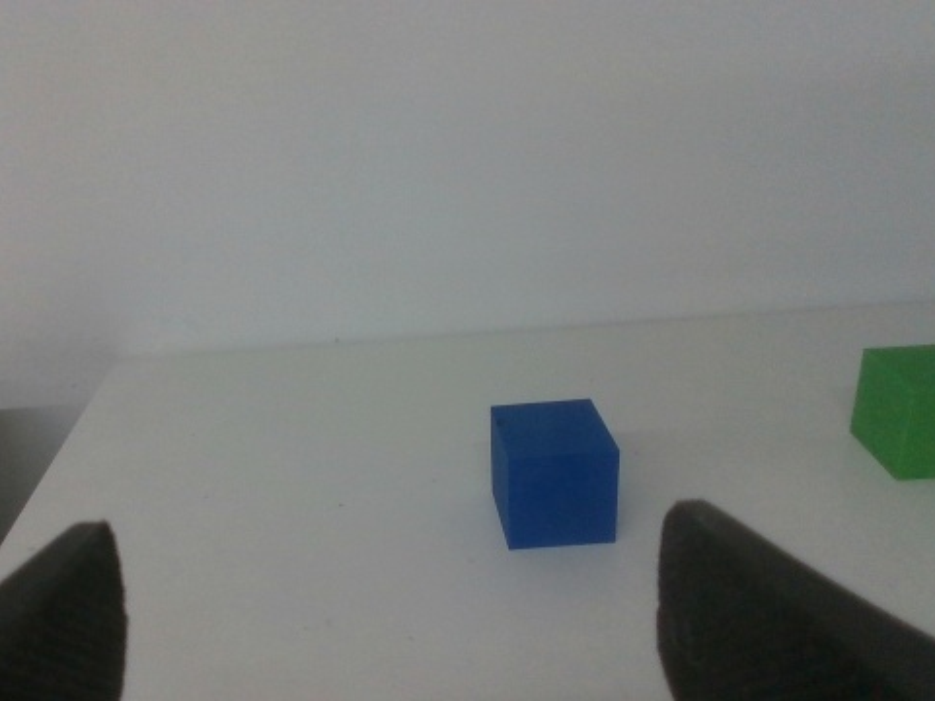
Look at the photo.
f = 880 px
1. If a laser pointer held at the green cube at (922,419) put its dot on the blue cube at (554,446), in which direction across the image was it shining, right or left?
left
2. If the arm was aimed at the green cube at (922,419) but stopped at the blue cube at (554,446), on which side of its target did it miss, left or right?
left
